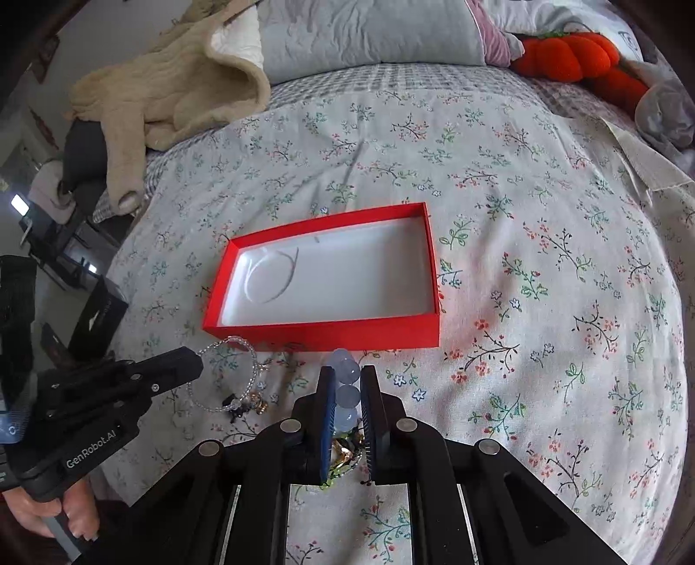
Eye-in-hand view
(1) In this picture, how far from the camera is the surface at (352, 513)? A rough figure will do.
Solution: Roughly 145 mm.
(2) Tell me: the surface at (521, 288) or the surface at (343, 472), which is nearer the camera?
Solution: The surface at (343, 472).
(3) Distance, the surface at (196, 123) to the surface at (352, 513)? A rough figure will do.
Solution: Roughly 806 mm.
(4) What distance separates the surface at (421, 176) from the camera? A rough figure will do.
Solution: Roughly 268 mm.
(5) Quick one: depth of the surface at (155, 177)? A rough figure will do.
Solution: Roughly 555 mm.
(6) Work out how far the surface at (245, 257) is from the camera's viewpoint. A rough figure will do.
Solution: Roughly 235 mm.
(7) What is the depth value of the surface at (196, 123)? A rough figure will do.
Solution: Roughly 488 mm.
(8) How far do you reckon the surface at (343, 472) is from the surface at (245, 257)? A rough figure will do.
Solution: Roughly 201 mm.
